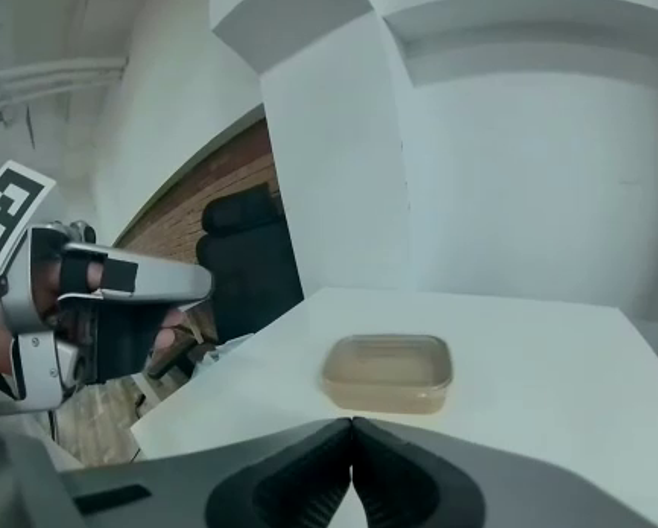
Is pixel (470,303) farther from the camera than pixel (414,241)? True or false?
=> False.
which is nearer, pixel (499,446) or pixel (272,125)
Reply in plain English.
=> Pixel (499,446) sits closer.
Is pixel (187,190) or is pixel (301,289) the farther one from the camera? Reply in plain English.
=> Pixel (187,190) is further away.
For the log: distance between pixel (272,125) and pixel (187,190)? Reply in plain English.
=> Somewhere around 1078 mm.
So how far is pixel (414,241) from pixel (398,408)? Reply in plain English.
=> The distance is about 409 mm.
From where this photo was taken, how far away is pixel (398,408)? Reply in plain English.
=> I'd estimate 222 mm.
